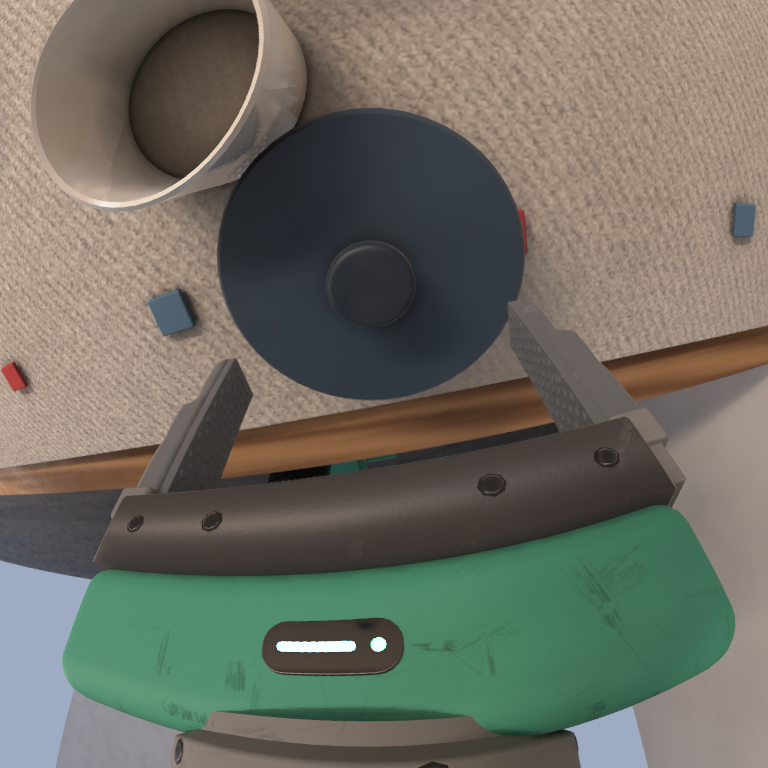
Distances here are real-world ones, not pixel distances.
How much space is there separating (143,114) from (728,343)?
65.2cm

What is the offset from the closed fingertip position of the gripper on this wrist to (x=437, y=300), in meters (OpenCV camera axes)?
(0.038, -0.038, 0.082)

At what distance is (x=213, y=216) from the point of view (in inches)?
10.07

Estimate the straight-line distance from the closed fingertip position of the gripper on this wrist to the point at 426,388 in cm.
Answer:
12.5

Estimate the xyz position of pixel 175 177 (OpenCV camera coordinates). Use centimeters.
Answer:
(-16.0, -15.8, 23.5)

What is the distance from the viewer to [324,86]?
0.208 metres

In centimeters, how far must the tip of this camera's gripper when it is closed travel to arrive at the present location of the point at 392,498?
9.7

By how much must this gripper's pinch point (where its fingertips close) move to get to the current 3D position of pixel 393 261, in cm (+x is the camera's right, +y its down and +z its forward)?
(1.0, -4.9, 3.8)

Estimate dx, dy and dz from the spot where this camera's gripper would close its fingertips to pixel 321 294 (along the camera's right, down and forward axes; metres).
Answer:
(-0.033, -0.041, 0.078)

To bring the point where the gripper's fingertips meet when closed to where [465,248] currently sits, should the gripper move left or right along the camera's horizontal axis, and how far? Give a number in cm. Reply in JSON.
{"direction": "right", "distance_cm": 5.3}

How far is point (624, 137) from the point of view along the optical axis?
221mm

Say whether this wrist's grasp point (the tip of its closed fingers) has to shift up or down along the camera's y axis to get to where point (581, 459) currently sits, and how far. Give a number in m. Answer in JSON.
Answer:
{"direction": "down", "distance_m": 0.026}

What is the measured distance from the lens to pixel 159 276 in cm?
27.9

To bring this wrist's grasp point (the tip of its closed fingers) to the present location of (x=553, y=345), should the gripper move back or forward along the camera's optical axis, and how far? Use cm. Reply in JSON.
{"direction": "back", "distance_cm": 4.3}

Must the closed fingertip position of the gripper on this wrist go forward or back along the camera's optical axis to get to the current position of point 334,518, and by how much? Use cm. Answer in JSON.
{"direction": "back", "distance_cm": 9.2}

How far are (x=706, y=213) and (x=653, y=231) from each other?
0.074 metres

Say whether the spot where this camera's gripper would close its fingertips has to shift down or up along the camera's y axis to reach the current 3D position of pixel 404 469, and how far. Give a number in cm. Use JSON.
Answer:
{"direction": "down", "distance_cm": 2.9}

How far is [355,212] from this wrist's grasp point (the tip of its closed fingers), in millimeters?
98

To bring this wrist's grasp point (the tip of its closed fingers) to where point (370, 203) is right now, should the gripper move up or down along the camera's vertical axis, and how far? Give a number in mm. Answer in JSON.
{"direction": "up", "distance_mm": 88}

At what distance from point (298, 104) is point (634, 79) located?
26.3cm
